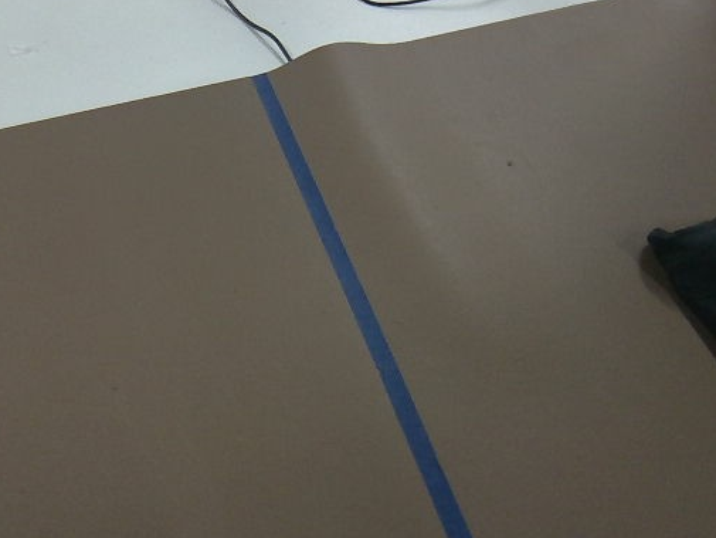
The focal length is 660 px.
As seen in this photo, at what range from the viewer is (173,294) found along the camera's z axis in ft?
1.095

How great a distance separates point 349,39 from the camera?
61.0cm

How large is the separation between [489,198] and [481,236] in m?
0.028

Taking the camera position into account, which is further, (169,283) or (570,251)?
(570,251)

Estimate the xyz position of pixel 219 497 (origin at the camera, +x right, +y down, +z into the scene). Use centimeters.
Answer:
(-6.0, 9.9, 28.4)

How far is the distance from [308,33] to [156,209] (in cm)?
31.5

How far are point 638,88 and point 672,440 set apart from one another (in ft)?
0.781

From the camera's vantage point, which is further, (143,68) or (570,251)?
(143,68)

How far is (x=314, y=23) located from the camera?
2.019ft

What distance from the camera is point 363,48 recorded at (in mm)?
437

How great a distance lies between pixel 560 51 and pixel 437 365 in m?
0.254

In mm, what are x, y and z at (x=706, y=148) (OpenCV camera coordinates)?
(215, -74, 417)

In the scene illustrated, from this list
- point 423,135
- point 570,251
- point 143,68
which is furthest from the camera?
point 143,68

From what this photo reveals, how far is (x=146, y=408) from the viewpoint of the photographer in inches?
11.88

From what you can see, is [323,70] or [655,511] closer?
[655,511]

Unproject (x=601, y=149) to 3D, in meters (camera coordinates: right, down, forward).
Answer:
(0.148, -0.073, 0.411)

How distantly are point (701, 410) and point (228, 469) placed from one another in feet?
0.740

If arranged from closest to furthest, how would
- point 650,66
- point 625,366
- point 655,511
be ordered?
1. point 655,511
2. point 625,366
3. point 650,66

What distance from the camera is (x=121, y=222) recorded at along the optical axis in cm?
35.3

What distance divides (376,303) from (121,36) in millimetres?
397

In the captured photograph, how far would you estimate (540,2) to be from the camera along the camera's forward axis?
66.5cm

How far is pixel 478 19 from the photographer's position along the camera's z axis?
0.643 meters

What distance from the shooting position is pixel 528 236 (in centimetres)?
37.2
